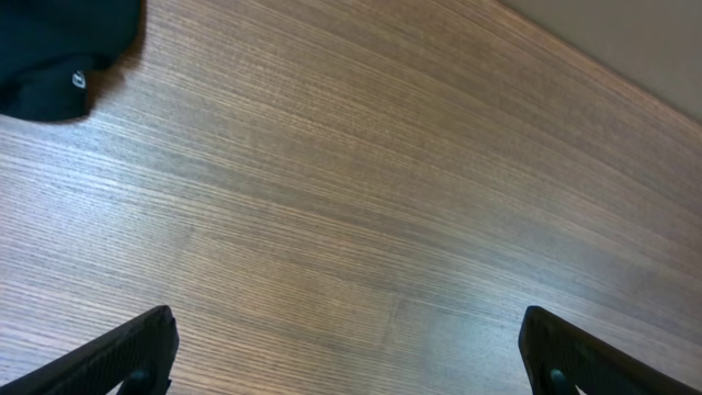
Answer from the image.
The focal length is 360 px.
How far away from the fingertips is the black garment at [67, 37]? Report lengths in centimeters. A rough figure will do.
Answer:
24 centimeters
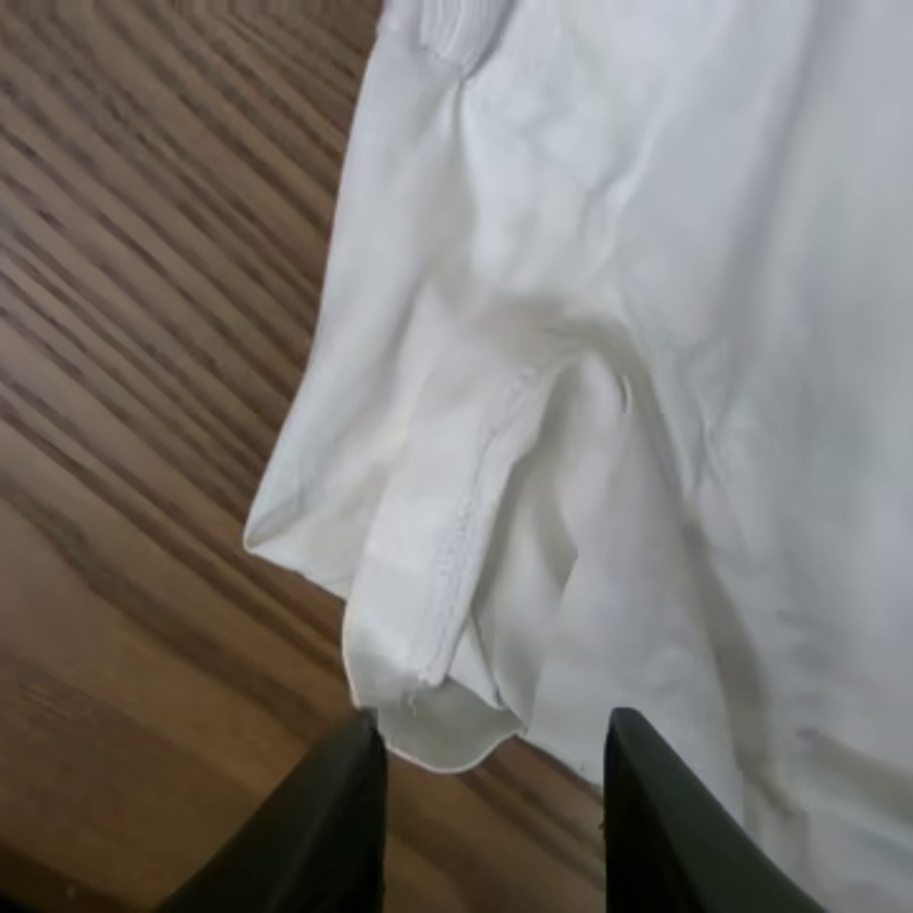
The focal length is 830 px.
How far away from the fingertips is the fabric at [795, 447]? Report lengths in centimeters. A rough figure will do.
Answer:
12 centimeters
